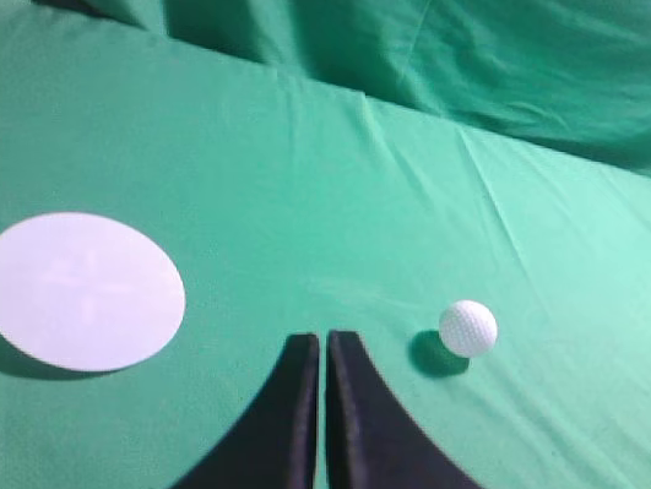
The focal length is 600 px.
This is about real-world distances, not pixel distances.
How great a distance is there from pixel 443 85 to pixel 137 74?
1.276 feet

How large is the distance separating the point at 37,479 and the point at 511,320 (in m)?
0.359

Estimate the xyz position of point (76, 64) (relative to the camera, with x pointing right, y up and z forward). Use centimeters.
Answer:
(-23.3, 16.9, 56.0)

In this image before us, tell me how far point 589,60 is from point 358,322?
533 millimetres

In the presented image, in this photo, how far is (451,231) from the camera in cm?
56.8

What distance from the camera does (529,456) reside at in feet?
1.298

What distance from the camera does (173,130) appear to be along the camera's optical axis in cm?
53.5

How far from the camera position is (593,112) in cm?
81.2

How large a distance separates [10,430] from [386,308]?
25.8 cm

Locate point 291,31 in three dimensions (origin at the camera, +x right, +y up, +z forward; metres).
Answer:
(-0.041, 0.255, 0.712)

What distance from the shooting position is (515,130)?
0.825 m

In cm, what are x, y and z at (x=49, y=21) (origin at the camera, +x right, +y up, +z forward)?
(-27.8, 22.5, 60.0)

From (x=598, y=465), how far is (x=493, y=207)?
287 millimetres

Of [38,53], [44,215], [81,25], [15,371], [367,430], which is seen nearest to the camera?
[367,430]

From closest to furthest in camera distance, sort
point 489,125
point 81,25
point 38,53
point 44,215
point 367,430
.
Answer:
point 367,430, point 44,215, point 38,53, point 81,25, point 489,125

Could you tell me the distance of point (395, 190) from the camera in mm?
589

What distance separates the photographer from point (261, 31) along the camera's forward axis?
2.289 feet

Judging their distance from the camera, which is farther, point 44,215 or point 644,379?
point 644,379

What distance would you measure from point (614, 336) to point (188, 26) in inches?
21.59

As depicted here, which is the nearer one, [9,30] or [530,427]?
[530,427]

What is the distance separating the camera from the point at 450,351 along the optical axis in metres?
0.443

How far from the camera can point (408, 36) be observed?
73.0 cm
